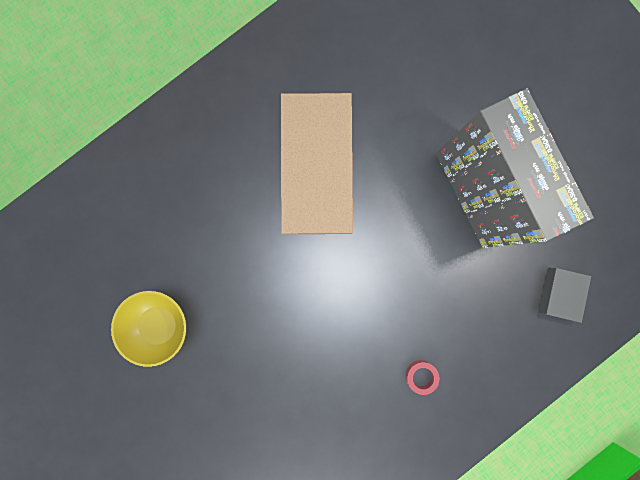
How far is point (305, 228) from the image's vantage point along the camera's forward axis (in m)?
0.713

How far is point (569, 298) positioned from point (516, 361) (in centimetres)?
12.3

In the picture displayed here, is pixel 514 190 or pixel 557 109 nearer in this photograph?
pixel 514 190

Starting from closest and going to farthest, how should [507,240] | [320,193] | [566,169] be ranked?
1. [566,169]
2. [507,240]
3. [320,193]

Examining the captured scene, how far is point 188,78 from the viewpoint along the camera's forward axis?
0.756 metres

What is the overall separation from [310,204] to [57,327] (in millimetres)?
434

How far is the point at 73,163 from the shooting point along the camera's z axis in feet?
2.459

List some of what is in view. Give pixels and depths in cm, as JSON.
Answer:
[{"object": "box", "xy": [316, 163], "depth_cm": 71.8}, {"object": "block", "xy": [565, 294], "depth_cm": 71.1}]

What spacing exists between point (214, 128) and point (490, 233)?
448 millimetres

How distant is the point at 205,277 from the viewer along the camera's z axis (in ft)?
2.428

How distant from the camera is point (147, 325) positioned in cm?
73.3

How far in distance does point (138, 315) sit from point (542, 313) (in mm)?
615

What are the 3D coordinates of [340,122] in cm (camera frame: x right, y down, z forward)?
(3.1, -17.7, 72.1)

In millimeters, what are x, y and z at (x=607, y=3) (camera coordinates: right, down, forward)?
(458, -377, 761)

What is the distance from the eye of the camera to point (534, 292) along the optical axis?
0.738 m

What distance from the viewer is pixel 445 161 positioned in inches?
28.46

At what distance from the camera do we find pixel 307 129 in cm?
72.1

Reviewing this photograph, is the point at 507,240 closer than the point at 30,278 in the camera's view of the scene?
Yes
